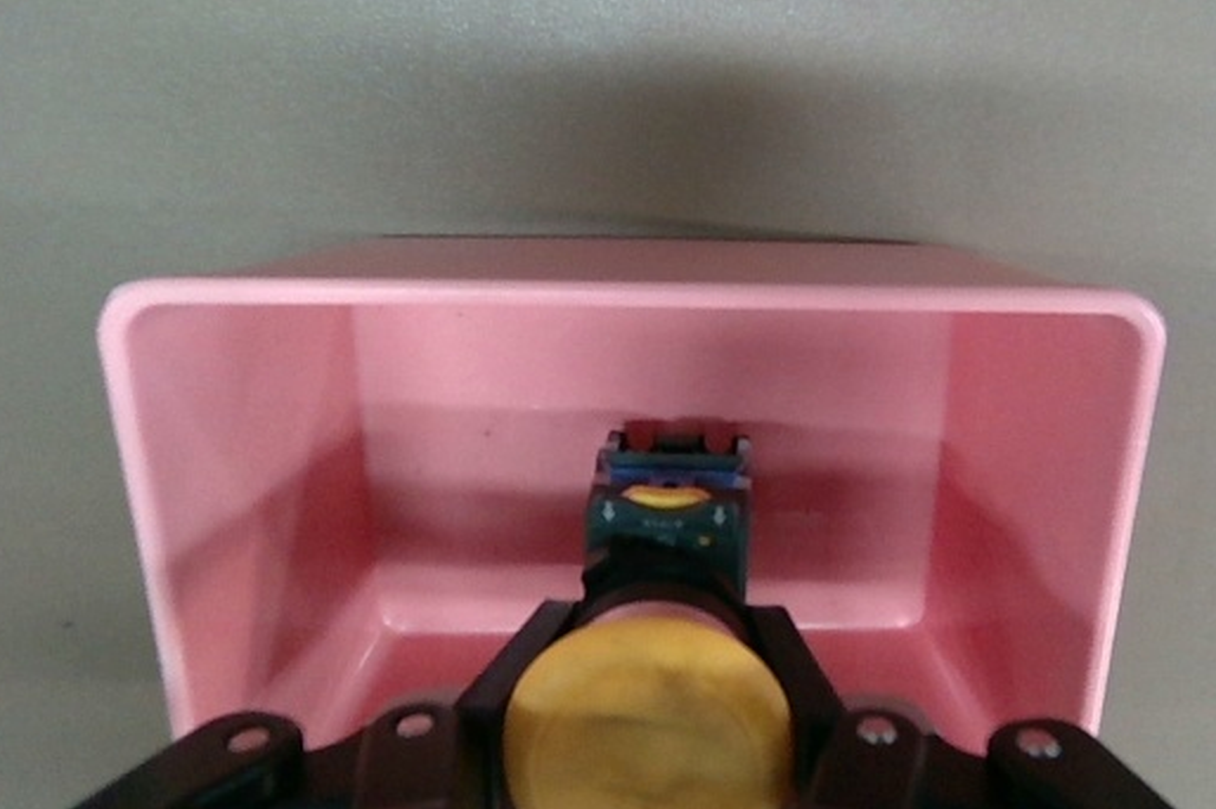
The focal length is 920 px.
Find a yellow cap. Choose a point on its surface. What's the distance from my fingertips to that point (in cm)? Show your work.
Where the fingertips would meet: pixel (669, 656), depth ≈ 16.4 cm
Yellow cap: pixel (647, 732), depth ≈ 11.7 cm
Forward = object depth − fingertip depth = 11.7 − 16.4 = -4.7 cm
Right of the fingertips ≈ 0.0 cm
Down from the fingertips ≈ -0.7 cm
Total distance = √(forward² + right² + down²) = √((-4.7)² + 0.0² + (-0.7)²) = 4.8 cm
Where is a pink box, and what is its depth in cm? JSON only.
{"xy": [363, 426], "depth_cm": 19.7}
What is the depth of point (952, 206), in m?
0.195
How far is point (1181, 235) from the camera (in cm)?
20.0
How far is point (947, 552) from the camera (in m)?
0.206
